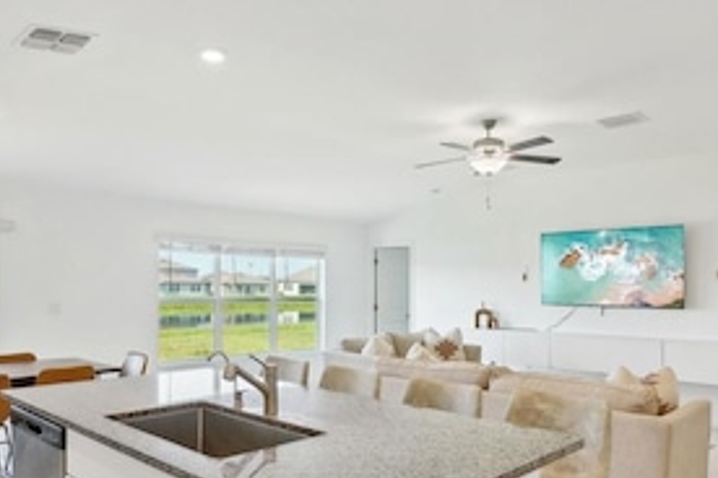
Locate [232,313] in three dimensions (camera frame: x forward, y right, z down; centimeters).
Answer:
(823, -164, 99)

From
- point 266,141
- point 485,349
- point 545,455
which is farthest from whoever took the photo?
point 485,349

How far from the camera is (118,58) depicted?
3.40 meters

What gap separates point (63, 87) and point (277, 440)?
8.84 feet

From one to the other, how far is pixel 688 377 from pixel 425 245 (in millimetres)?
3639

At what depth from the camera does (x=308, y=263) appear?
8.99 m

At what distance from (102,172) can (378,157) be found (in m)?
2.61

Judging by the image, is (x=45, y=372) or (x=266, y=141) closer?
(x=45, y=372)

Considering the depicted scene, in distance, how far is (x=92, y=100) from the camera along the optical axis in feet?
13.3

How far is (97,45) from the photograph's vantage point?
3217 millimetres

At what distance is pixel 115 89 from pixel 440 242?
5070 mm

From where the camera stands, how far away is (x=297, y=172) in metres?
6.43

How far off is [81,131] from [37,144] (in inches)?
22.1

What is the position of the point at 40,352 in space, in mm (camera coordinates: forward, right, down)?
(6320, -3188, 1156)

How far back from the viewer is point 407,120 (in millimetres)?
4723

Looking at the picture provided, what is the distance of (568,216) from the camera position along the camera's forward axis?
22.6ft

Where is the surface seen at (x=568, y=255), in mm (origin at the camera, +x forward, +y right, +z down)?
(6761, 2199, 208)

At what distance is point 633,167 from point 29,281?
19.9 ft

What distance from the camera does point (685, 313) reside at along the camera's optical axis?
5994 mm

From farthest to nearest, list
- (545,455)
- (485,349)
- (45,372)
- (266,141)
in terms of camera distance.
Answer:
(485,349), (266,141), (45,372), (545,455)

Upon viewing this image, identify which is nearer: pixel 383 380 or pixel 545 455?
pixel 545 455

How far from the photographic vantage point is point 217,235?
7.90 meters
